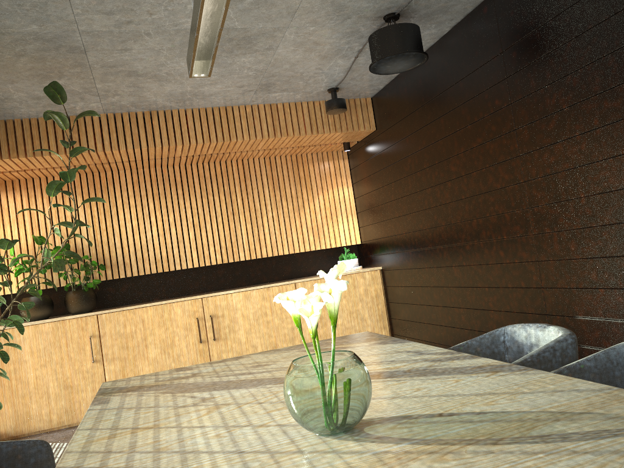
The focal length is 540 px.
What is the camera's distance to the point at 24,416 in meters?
6.12

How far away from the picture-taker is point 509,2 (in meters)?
4.35

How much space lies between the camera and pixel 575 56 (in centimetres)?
378

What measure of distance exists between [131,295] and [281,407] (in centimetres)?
565

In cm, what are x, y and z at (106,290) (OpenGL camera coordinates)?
(-275, -75, -723)

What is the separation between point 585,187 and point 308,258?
4.70 metres

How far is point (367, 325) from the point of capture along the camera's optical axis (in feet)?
24.1

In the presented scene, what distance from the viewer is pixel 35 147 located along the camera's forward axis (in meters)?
5.91

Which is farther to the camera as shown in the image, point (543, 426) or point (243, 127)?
point (243, 127)

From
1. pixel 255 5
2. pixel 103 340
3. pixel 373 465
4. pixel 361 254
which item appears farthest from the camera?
pixel 361 254

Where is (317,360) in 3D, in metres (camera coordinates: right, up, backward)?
(0.02, -0.40, -1.72)

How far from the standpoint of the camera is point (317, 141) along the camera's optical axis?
7.25 m

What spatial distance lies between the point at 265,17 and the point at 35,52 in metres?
1.89

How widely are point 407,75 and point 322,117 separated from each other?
1.26 meters

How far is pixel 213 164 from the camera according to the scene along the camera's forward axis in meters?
7.58

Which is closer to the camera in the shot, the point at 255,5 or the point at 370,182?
the point at 255,5

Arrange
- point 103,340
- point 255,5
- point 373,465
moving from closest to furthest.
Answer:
point 373,465 < point 255,5 < point 103,340

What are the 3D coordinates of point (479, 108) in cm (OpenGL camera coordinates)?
(152, 114, -490)

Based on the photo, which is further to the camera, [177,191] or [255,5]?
[177,191]

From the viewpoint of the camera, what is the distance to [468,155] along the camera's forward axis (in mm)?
5153

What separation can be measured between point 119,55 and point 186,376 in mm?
2971

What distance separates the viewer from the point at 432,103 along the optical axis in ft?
18.5

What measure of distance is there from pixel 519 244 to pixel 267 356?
8.04 feet
